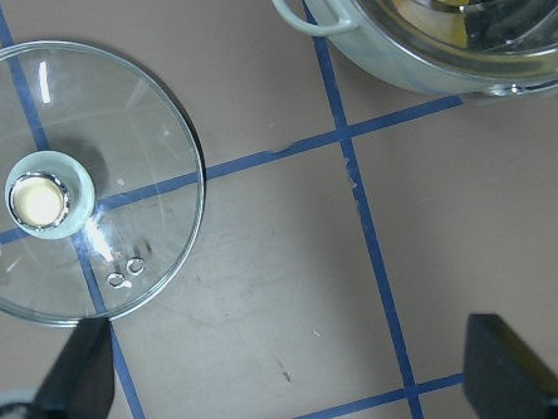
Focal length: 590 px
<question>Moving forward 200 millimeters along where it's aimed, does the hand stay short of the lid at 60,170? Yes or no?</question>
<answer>yes</answer>
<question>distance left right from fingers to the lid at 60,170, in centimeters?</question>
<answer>left by 15.7 centimeters</answer>
